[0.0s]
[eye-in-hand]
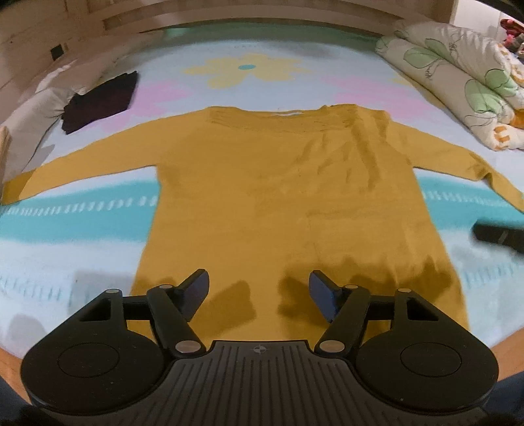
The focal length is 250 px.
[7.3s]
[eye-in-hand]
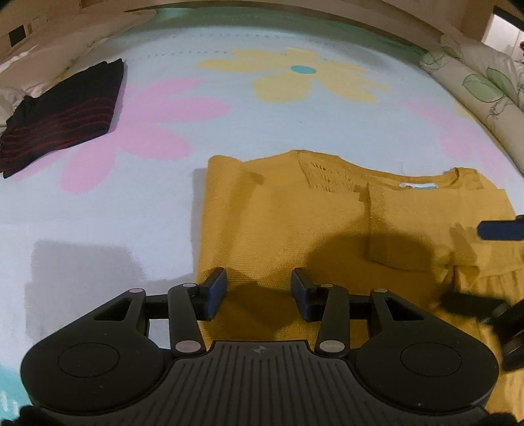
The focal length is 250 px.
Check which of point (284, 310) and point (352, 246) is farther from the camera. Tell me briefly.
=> Point (352, 246), it's more distant.
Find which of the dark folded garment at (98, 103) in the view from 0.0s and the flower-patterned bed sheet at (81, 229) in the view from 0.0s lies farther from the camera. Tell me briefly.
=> It's the dark folded garment.
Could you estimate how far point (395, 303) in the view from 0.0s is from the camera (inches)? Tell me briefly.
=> I'd say 3.2 inches.
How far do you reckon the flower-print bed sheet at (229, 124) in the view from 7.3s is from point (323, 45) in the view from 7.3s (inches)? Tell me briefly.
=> roughly 17.4 inches
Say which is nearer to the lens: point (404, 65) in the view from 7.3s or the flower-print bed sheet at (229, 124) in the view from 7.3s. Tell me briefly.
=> It looks like the flower-print bed sheet at (229, 124) in the view from 7.3s is nearer.
